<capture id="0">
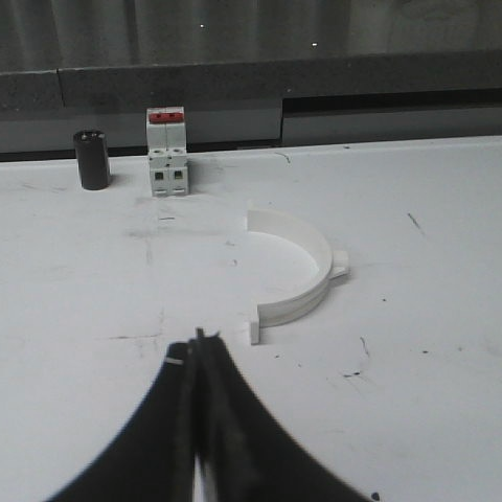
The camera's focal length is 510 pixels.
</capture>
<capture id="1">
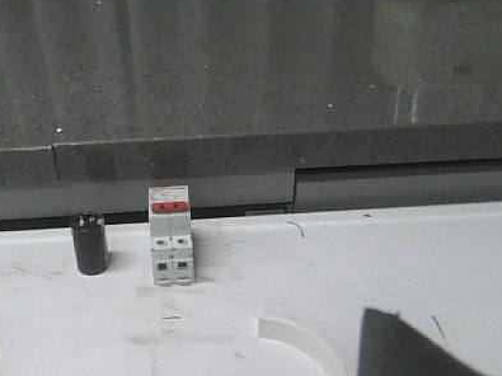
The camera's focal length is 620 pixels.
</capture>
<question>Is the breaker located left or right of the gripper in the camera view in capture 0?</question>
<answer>Left.</answer>
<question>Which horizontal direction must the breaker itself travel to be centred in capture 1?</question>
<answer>Right.</answer>
